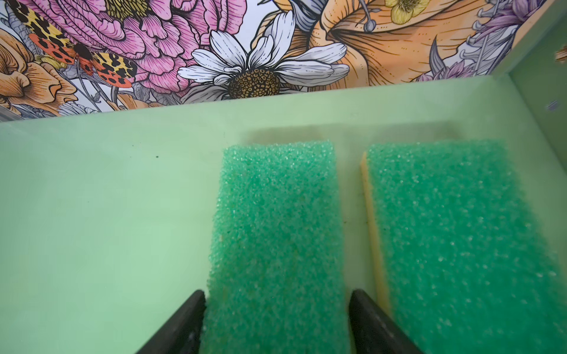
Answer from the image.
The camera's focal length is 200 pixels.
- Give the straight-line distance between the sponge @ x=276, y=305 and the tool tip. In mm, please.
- I'd put it at 6 mm.
